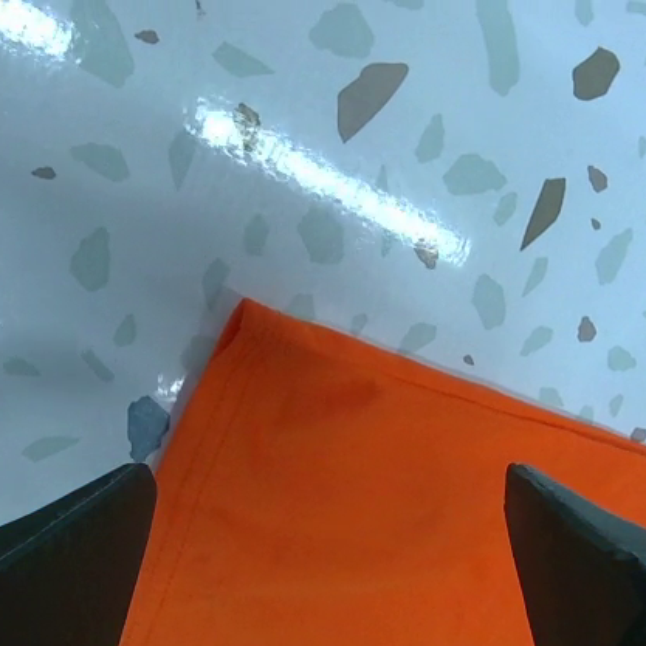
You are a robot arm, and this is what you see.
<question>How far from the tips of my gripper is the cloth at pixel (327, 595)?</question>
<answer>9.7 cm.</answer>
